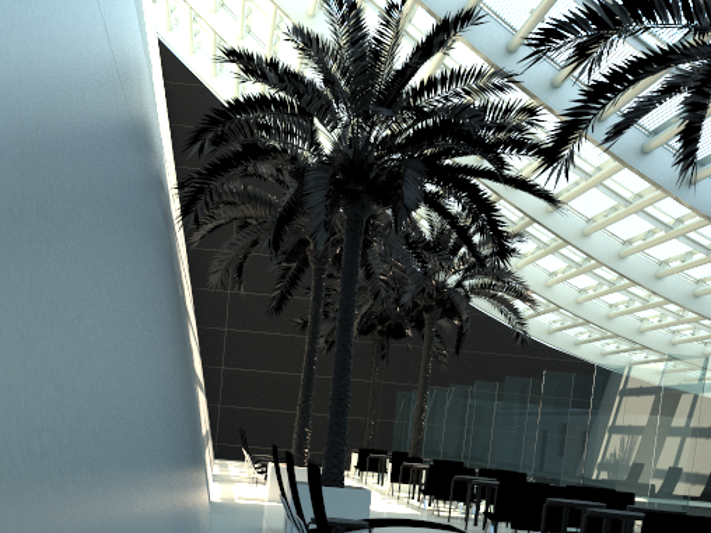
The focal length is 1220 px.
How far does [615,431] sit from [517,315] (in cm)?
1143

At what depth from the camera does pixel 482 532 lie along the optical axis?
18.5 metres

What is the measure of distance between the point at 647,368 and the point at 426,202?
12.9 feet

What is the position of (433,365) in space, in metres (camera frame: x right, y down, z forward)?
(2.55, 3.22, 40.79)

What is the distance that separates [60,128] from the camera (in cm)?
312

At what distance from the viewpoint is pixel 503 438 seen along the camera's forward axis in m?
23.9

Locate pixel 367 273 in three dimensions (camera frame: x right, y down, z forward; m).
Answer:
(0.21, 0.15, 23.37)

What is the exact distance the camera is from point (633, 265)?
2874 centimetres

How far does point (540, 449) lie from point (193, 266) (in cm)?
2123

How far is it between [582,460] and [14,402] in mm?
18974

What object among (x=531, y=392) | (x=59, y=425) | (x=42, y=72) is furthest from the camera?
(x=531, y=392)

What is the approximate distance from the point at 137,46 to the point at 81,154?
922 cm

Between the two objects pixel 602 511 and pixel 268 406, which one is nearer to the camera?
pixel 602 511

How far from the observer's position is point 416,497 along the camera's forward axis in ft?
88.8

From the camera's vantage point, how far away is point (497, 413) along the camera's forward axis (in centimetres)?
2649

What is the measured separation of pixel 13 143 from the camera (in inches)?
85.9

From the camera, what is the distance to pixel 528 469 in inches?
917

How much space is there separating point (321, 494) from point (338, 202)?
9766 mm

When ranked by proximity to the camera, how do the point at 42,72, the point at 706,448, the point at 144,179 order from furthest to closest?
1. the point at 706,448
2. the point at 144,179
3. the point at 42,72

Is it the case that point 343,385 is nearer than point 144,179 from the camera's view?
No

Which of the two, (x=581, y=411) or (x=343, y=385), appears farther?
(x=581, y=411)

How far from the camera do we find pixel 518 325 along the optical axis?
29.7m

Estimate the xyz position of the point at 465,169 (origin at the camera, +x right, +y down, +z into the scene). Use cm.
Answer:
(134, -114, 1615)
